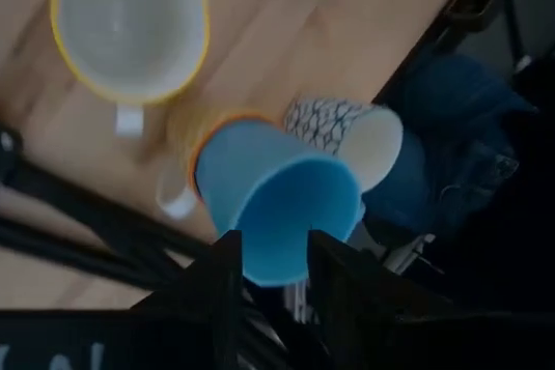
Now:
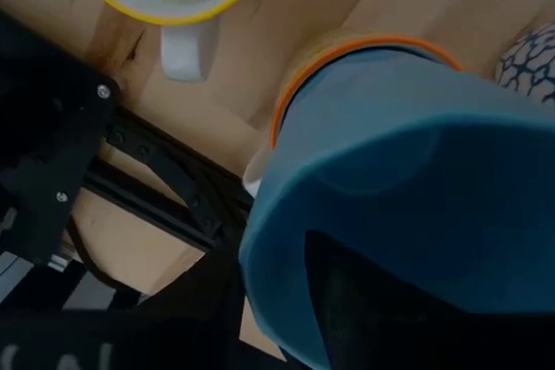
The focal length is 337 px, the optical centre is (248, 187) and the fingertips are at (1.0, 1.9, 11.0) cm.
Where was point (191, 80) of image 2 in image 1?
[131, 137]
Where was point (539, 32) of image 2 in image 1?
[301, 103]
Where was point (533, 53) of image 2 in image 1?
[300, 115]
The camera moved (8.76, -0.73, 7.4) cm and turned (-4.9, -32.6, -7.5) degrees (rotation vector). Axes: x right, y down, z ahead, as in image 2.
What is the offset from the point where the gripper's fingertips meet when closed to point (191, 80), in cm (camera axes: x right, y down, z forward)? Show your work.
In image 1: (131, 137)
Lens distortion: small
With the camera's turn undone = (131, 137) rotated by (4.9, 32.6, 7.5) degrees = (337, 106)
Disparity in x = 337 - 191 = 146 px
Pixels from centre = 337 - 248 = 89 px
Depth = (focal length × move right - pixels from centre × move ahead) / disparity = (337 × 8.76 - 89 × 7.4) / 146 = (2952.12 - 658.6) / 146 = 2293.52 / 146 = 15.7 cm
Right of the camera = (x - centre x) × depth / focal length = (191 - 248) × 15.7 / 337 = -2.7 cm
Down from the camera = (y - centre y) × depth / focal length = (80 - 187) × 15.7 / 337 = -5.0 cm
Offset = (right, down, depth) - fingertips = (-2.7, -5.0, 15.7) - (1.0, 1.9, 11.0) = (-3.7, -6.9, 4.7) cm
Would closing now pinch that exact spot? no
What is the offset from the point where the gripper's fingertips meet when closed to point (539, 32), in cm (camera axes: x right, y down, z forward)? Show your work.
In image 1: (301, 103)
Lens distortion: small, but the point shifts too little to triangulate reliably
Estimated depth ≈ 20.1 cm
Right of the camera ≈ 17.6 cm
Down from the camera ≈ -9.4 cm
Offset = (right, down, depth) - fingertips = (17.6, -9.4, 20.1) - (1.0, 1.9, 11.0) = (16.6, -11.3, 9.1) cm
Would closing now pinch that exact spot? no
